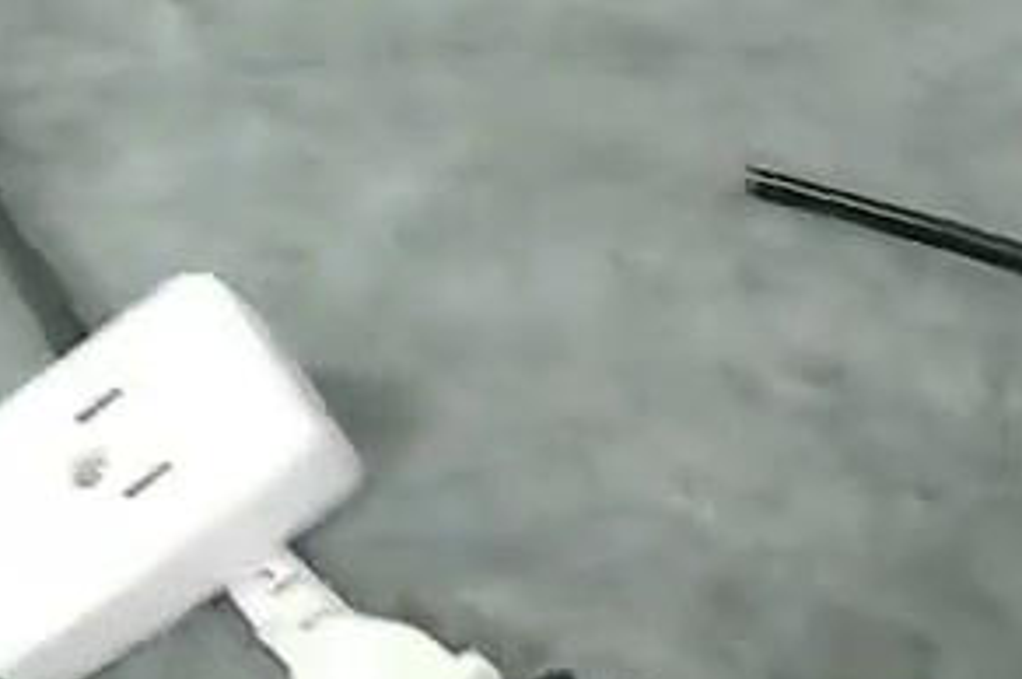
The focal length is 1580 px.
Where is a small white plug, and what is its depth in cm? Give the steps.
Location: (176, 446)
Edge pixels: (14, 395), (173, 617)
Apparent size = sqrt((173 - 14)^2 + (617 - 395)^2) = 273 px
True size: about 3.4 cm
Distance from the camera = focal length * true size / apparent size = 1580 * 3.4 / 273 = 19.7 cm
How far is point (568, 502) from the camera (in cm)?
21.4
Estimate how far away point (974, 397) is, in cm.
22.4
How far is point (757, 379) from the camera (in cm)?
22.3
